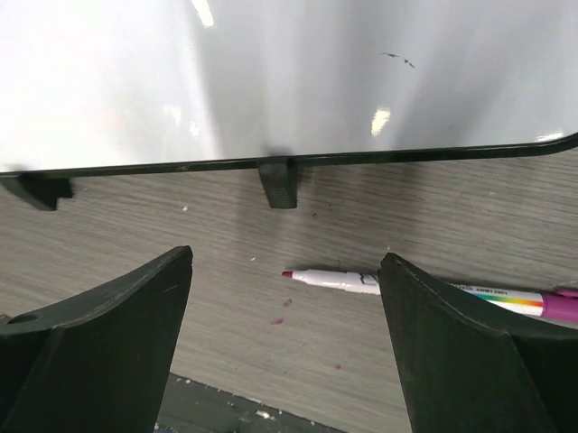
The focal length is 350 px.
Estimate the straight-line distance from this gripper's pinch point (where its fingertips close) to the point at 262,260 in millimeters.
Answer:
57

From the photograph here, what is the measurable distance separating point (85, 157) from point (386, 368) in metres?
0.200

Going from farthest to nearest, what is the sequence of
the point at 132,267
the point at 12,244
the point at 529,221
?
1. the point at 12,244
2. the point at 132,267
3. the point at 529,221

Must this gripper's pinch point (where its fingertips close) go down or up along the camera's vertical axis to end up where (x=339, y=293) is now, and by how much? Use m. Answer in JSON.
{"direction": "down", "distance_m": 0.025}

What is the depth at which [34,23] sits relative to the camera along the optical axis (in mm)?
123

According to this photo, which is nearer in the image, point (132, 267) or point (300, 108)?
point (300, 108)

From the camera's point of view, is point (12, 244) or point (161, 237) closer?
point (161, 237)

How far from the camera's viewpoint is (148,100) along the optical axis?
14.0 centimetres

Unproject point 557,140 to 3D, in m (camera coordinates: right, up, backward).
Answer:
(0.091, 0.026, -0.119)

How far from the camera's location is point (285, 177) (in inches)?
5.88

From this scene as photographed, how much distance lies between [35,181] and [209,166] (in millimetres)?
113

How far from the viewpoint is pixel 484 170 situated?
159mm

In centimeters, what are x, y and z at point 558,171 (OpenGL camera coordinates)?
(11.7, 1.9, -15.2)

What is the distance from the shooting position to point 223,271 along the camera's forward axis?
213 mm

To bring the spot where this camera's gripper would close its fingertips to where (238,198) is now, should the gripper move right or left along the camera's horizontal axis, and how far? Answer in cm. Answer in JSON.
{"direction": "left", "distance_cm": 2.6}

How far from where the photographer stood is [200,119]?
142mm

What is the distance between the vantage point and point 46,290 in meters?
0.259

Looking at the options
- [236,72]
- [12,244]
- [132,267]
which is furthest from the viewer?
[12,244]

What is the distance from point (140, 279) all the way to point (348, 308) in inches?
4.97

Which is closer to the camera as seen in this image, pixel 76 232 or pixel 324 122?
pixel 324 122

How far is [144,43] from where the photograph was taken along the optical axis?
0.121 meters

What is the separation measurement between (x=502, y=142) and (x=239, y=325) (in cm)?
17.4

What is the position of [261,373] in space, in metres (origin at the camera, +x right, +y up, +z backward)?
(-0.019, -0.103, -0.231)

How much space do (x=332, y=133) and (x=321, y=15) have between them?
42 millimetres

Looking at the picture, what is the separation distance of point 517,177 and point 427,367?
10.5 centimetres

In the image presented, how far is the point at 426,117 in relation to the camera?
0.401 ft

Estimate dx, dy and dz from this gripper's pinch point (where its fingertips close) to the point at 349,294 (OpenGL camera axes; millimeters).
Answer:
(35, -26, -48)
